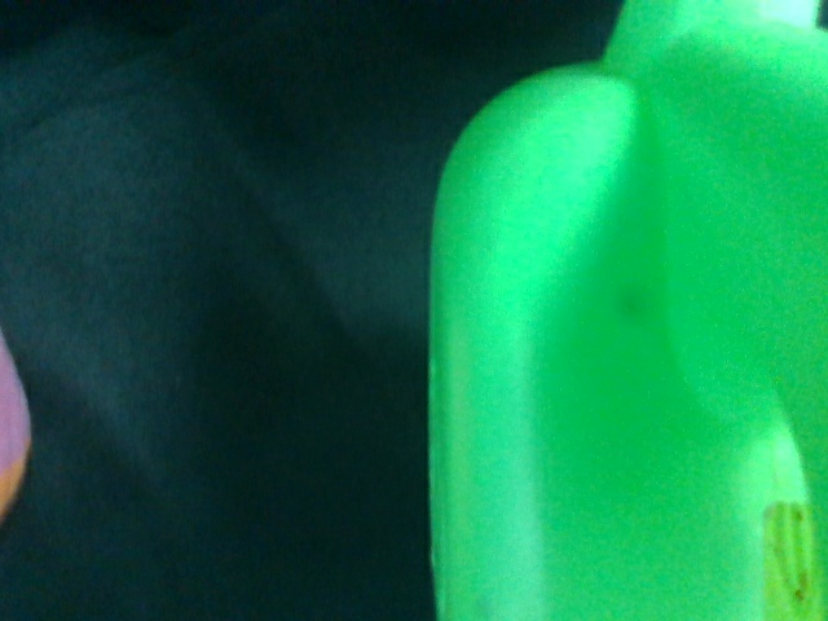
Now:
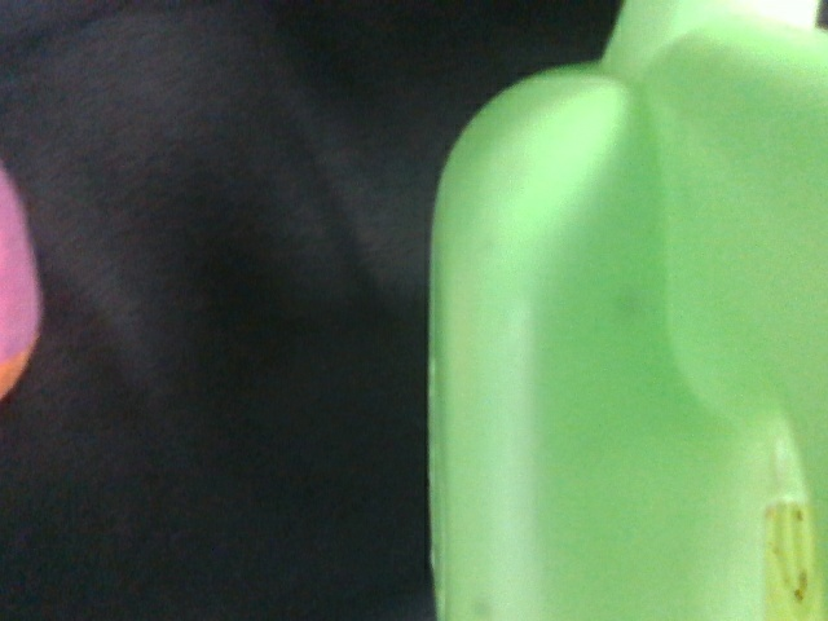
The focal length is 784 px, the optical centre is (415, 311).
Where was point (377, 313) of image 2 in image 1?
[354, 357]
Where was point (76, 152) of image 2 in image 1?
[43, 250]
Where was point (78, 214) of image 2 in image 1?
[53, 309]
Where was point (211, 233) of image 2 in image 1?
[181, 306]
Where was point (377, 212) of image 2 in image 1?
[338, 259]
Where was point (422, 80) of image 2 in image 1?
[361, 123]
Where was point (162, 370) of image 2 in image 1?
[154, 447]
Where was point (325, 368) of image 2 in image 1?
[312, 419]
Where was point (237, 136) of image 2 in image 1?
[192, 208]
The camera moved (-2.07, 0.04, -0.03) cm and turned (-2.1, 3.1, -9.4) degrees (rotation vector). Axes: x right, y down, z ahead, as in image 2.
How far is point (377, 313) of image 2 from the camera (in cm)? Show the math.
Same point in image 1: (354, 357)
Lens distortion: small
Corrected for the turn = (354, 357) rotated by (2.1, -3.1, 9.4) degrees = (307, 314)
Parallax in x = 307 - 377 = -70 px
Pixels from centre = 307 - 415 = -108 px
Depth = (focal length × move right - pixels from centre × move ahead) / parallax = (784 × (-2.07) - (-108) × (-0.03)) / (-70) = (-1622.88 - 3.24) / (-70) = -1626.12 / (-70) = 23.2 cm
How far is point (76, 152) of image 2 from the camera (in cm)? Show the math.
Same point in image 1: (43, 250)
Lens distortion: small
Corrected for the turn = (43, 250) rotated by (2.1, -3.1, 9.4) degrees = (6, 153)
Parallax in x = 6 - 76 = -70 px
Pixels from centre = 6 - 415 = -409 px
Depth = (focal length × move right - pixels from centre × move ahead) / parallax = (784 × (-2.07) - (-409) × (-0.03)) / (-70) = (-1622.88 - 12.27) / (-70) = -1635.15 / (-70) = 23.4 cm
